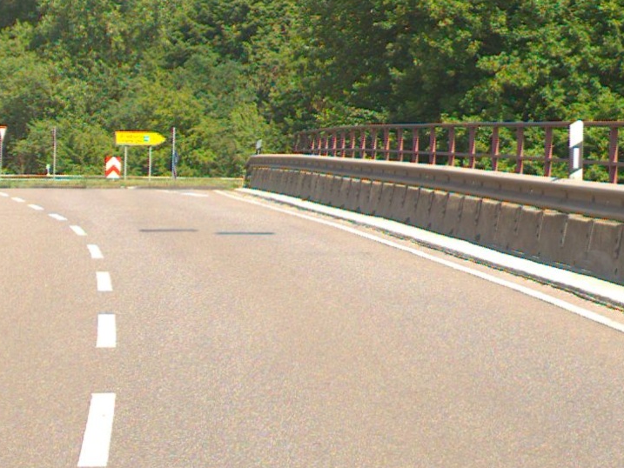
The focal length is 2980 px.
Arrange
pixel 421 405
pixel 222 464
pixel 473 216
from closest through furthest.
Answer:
pixel 222 464, pixel 421 405, pixel 473 216

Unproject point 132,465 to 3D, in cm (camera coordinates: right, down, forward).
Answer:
(-74, 95, 1236)

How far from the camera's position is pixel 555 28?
60801 millimetres

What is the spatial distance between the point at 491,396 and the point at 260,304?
729cm

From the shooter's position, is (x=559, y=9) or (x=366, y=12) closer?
(x=559, y=9)

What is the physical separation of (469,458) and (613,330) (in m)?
6.98

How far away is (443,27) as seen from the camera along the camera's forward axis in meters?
61.9

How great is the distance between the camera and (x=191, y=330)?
19447 millimetres

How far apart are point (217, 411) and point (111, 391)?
1.10m

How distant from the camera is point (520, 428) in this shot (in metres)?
13.6

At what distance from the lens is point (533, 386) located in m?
15.5

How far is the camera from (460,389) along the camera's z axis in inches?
604

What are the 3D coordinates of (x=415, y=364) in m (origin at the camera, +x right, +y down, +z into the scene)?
(0.59, 0.73, 16.88)

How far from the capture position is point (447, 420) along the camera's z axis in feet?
45.5

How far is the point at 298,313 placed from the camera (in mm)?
21048

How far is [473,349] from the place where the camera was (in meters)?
17.9

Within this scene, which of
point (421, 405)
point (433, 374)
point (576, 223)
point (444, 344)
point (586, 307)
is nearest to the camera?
point (421, 405)

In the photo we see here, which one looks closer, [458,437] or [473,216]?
[458,437]

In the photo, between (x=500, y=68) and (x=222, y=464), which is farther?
(x=500, y=68)

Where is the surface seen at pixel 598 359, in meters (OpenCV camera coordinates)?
(1.64, 0.72, 17.13)

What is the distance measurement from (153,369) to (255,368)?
0.56m

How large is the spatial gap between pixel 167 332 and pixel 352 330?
3.97ft

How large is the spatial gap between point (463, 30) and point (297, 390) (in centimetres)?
4563
